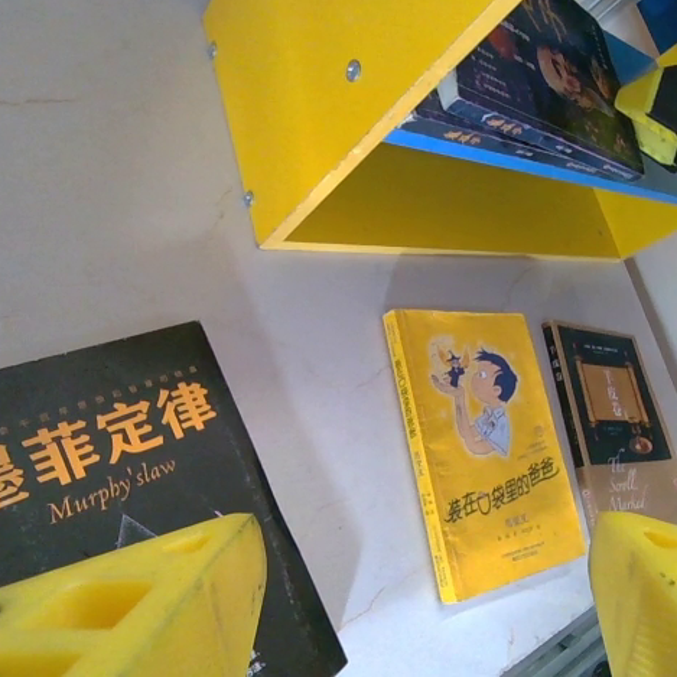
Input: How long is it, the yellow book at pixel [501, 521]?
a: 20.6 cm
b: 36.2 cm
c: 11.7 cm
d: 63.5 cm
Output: a
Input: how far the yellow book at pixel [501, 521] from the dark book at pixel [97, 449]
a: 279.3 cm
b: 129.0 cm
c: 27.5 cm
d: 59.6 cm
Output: c
